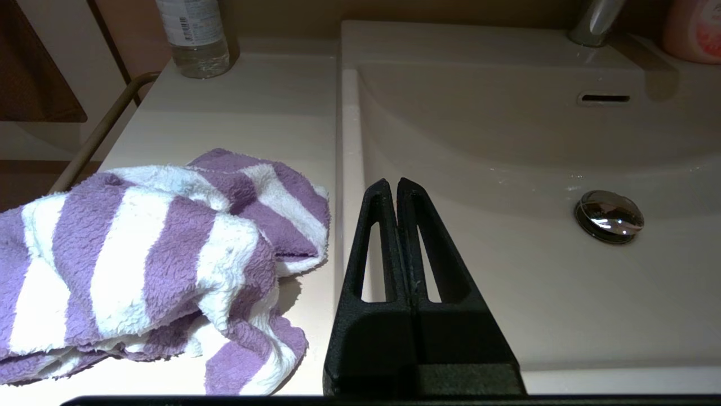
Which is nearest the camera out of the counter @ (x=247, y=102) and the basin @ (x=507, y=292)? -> the basin
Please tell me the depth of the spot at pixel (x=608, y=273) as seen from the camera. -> approx. 34.4 centimetres
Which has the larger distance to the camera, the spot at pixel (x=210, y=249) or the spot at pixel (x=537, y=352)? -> the spot at pixel (x=537, y=352)
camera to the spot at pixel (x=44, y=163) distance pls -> approx. 61.3 centimetres
